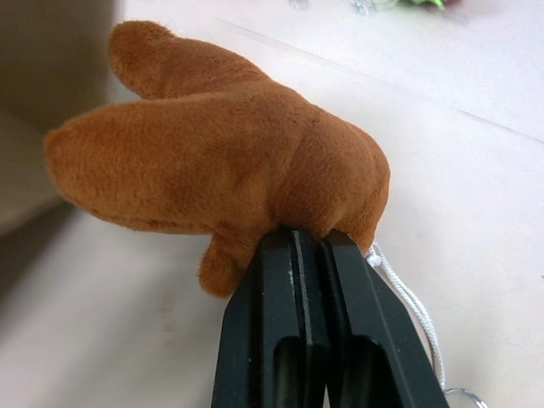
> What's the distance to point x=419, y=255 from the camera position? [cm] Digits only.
14.1
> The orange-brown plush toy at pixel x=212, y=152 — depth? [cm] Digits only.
8.4
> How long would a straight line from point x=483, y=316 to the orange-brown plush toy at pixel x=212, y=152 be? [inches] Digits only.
4.8
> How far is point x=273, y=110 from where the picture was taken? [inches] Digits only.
3.4
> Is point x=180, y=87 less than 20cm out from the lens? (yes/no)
Yes
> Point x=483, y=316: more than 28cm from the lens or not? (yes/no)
No
